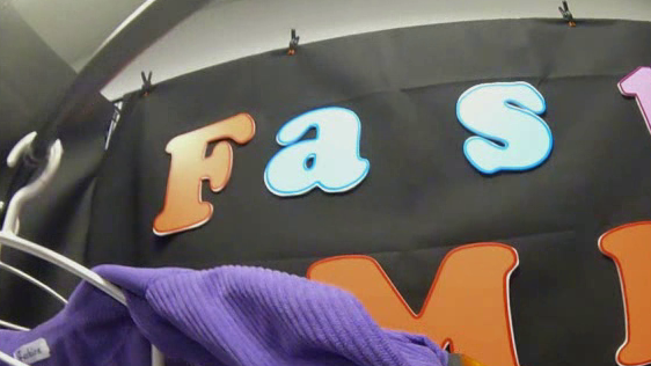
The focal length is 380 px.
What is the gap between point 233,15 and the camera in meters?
2.013

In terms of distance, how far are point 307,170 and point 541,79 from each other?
621 millimetres

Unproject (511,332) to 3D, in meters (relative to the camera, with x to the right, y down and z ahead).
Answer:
(0.311, 0.304, 0.543)

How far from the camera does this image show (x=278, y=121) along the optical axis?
94.5 cm

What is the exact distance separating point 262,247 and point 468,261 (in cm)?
42.9

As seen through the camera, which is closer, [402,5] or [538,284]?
[538,284]

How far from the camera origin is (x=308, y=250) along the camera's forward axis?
0.752 meters

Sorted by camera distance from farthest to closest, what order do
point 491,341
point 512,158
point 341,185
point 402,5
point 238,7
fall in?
point 238,7 > point 402,5 > point 341,185 > point 512,158 > point 491,341

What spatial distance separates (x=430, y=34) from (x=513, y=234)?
68.9 centimetres

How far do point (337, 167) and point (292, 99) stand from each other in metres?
0.282

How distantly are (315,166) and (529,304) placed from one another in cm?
55.7

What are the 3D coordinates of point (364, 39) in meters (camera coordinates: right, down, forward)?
(0.092, -0.476, 1.022)

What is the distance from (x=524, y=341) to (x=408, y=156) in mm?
486

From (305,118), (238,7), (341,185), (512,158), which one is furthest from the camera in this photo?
(238,7)

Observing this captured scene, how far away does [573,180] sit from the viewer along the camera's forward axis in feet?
2.064

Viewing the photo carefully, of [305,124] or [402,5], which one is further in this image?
[402,5]

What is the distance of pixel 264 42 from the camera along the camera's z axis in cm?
179.0

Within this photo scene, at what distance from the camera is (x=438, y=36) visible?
943mm

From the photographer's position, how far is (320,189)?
2.673 feet

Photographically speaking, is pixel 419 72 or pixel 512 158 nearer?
pixel 512 158

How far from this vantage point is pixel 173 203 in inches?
36.13

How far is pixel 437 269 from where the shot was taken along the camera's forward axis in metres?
0.645

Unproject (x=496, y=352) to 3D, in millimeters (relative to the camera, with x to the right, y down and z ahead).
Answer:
(280, 341, 536)
